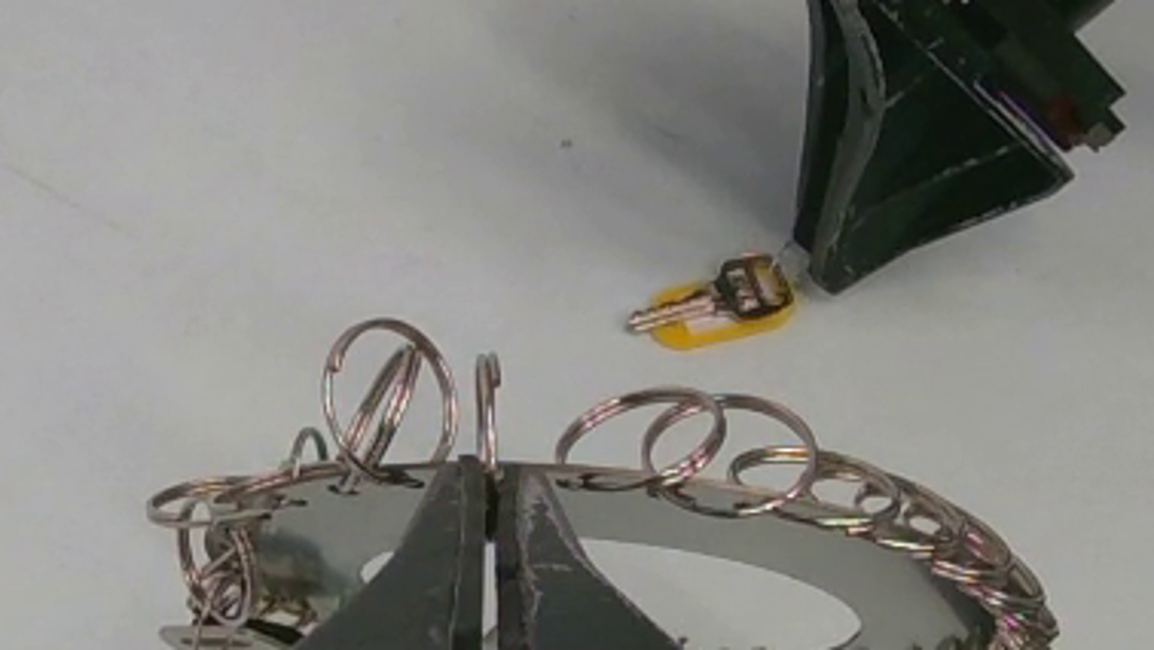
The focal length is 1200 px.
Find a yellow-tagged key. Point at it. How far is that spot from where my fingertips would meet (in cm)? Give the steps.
Where the fingertips would meet: pixel (490, 493), depth ≈ 14.9 cm
Yellow-tagged key: pixel (749, 297), depth ≈ 39.4 cm
Forward = object depth − fingertip depth = 39.4 − 14.9 = 24.5 cm
Right of the fingertips ≈ 8.2 cm
Down from the fingertips ≈ -3.5 cm
Total distance = √(forward² + right² + down²) = √(24.5² + 8.2² + (-3.5)²) = 26.1 cm
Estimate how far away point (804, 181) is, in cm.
36.4
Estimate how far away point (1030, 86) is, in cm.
30.3
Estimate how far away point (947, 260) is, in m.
0.398
